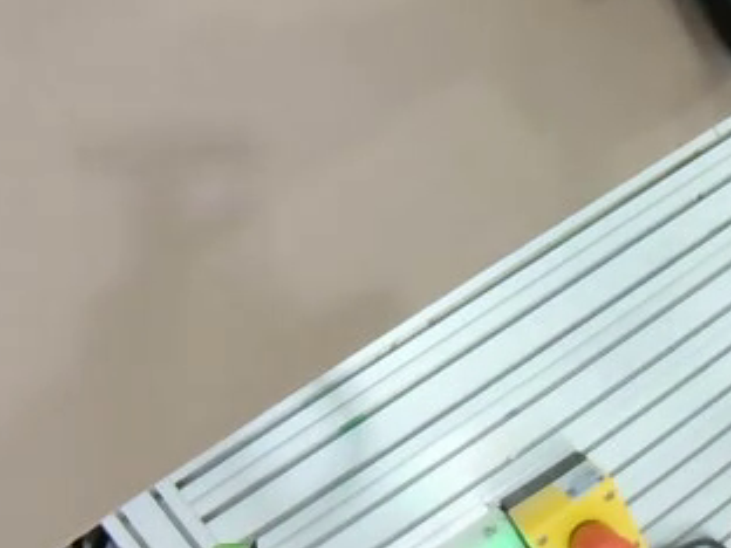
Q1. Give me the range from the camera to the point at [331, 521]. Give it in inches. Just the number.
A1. 23.2

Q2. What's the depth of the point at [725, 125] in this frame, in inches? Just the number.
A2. 23.6

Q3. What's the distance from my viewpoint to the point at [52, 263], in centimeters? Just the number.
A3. 40.0

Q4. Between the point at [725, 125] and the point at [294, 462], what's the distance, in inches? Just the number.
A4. 15.9

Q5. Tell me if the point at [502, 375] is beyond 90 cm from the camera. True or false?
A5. False

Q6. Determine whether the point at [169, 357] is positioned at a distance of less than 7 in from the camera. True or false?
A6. False

